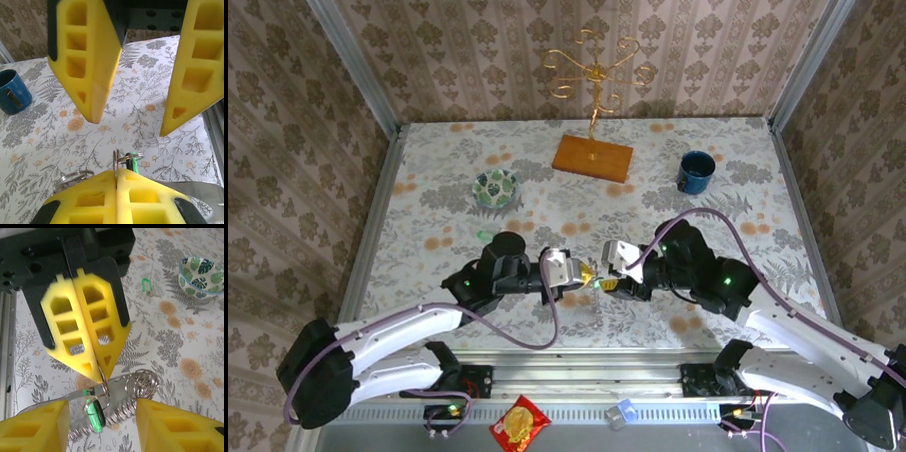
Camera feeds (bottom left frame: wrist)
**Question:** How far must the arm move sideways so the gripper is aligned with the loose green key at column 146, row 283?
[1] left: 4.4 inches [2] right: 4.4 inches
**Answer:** [2] right: 4.4 inches

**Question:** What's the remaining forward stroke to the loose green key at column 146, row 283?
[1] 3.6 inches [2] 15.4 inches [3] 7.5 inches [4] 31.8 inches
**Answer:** [2] 15.4 inches

